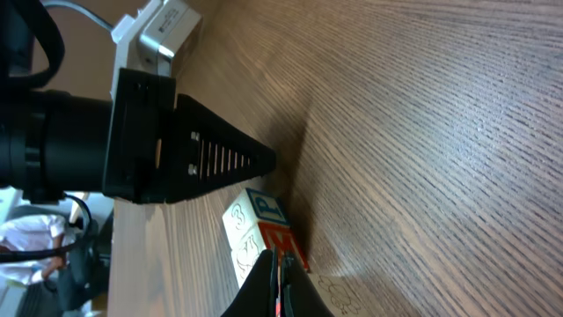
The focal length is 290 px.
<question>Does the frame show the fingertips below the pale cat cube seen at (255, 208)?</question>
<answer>yes</answer>
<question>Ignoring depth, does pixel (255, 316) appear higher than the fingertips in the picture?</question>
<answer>no</answer>
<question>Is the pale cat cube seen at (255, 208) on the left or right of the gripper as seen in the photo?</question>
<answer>left</answer>
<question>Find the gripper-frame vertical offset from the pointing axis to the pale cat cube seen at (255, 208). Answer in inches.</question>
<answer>down by 1.3 inches</answer>
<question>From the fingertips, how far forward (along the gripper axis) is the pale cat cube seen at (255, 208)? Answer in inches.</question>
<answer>approximately 3.1 inches</answer>
